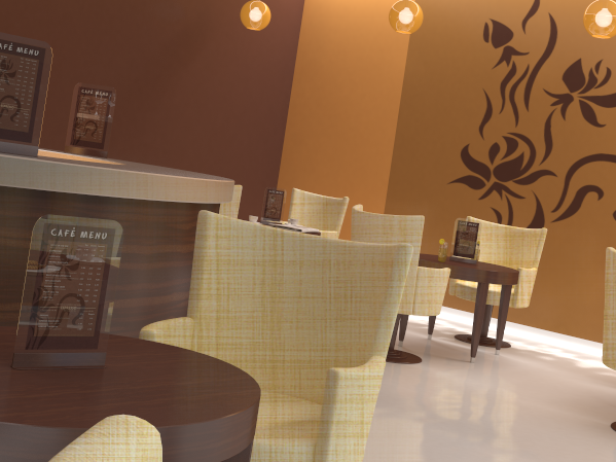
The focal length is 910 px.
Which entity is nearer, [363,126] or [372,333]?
[372,333]

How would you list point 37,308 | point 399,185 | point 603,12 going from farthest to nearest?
point 399,185
point 603,12
point 37,308

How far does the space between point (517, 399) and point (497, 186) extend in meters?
3.29

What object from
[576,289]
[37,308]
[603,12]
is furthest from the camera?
[576,289]

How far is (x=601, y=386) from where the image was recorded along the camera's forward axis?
251 inches

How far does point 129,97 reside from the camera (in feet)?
27.7

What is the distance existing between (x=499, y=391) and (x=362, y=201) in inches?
159

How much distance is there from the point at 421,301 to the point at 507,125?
2983mm

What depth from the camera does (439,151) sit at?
29.3 feet

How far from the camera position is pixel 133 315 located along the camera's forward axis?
11.7 feet

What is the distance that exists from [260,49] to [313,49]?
2.09 ft

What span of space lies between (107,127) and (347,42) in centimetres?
489

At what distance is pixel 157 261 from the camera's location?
3.65 metres

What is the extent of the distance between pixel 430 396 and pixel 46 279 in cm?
364

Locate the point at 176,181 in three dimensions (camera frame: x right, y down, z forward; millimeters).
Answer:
(-507, -193, 3574)

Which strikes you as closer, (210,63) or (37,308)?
(37,308)

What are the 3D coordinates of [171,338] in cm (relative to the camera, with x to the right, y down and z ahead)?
(-41, 32, 285)

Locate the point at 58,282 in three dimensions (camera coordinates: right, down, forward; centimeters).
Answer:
(-55, 11, 207)

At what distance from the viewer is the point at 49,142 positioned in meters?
7.74

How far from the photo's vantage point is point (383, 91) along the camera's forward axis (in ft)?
30.9

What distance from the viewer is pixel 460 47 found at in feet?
29.0

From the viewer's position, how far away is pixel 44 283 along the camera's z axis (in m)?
2.06
